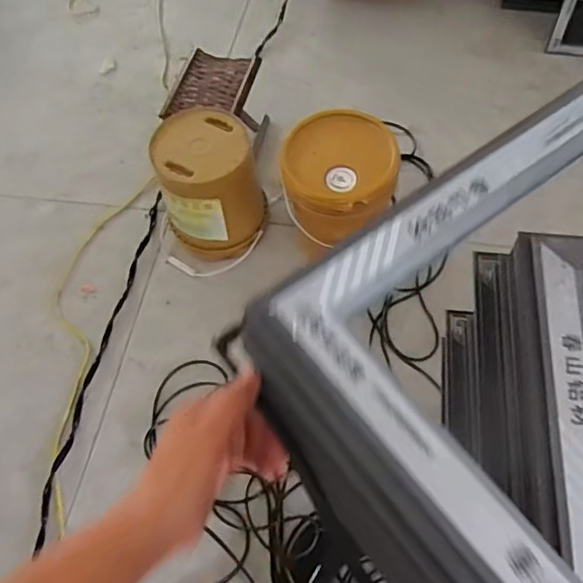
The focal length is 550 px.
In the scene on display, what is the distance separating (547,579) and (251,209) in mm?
1474

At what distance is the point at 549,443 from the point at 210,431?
0.233m

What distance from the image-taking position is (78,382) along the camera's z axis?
152.3cm

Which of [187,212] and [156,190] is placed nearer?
[187,212]

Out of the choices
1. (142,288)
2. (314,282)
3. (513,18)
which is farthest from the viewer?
(513,18)

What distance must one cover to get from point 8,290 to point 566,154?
1.724 metres

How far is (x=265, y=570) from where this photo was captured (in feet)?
4.213

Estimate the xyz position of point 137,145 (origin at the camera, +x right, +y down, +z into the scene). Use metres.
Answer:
(-0.546, -0.519, 1.999)

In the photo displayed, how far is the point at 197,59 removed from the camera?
1.764 m

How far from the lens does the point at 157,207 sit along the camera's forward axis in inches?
70.91

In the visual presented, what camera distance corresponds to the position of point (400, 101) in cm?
225.0

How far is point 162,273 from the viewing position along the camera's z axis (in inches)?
67.58

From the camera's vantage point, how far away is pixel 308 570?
125.9 centimetres

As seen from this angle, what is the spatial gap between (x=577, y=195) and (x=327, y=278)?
1744mm

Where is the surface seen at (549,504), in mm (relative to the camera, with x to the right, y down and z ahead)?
(173, 142, 356)

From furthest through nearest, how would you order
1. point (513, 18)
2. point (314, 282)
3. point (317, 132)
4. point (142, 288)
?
point (513, 18), point (142, 288), point (317, 132), point (314, 282)

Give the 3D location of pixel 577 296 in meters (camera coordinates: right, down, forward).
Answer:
(0.226, 0.004, 0.422)

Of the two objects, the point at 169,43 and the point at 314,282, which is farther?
the point at 169,43

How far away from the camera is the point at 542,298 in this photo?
42.2 cm

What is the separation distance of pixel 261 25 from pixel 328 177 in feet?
3.658

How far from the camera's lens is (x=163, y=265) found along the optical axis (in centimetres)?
173.0

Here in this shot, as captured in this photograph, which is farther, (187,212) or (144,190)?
(144,190)

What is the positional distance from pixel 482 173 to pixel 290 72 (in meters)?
1.963
